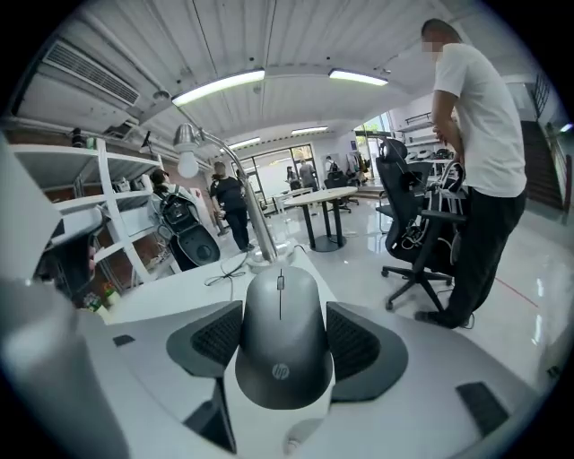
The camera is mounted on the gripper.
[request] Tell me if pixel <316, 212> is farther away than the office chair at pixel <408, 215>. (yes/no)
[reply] Yes
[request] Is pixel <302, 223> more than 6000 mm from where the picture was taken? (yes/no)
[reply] No
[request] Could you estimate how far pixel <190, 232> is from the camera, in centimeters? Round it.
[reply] Looks like 122 cm.
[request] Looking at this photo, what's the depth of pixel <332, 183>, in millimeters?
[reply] Its depth is about 2587 mm.
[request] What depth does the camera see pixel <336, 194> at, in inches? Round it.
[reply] About 53 in.
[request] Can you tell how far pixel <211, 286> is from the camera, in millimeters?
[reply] Around 364 mm.
